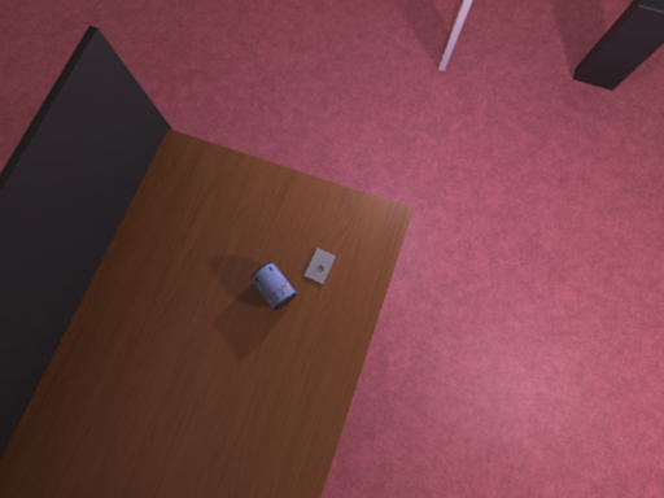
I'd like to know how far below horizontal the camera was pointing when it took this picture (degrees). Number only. 76
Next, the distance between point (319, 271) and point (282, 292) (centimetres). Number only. 13
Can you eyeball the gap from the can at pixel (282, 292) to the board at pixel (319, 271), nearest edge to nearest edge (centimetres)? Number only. 5
